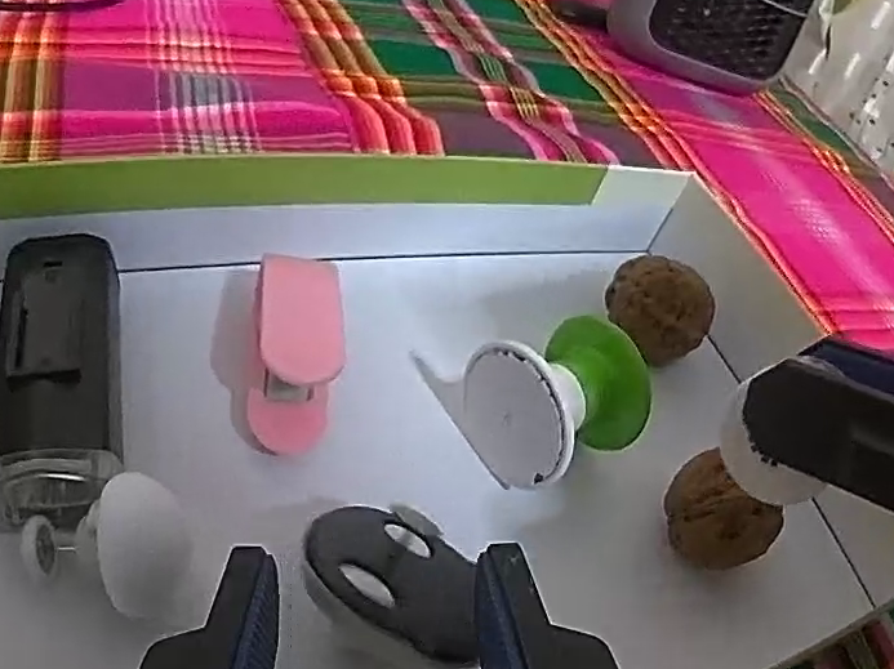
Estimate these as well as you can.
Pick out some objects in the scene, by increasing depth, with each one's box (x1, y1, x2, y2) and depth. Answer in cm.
pink plastic clip: [245, 254, 346, 455], 16.2 cm
green and white knob: [461, 315, 651, 490], 16.9 cm

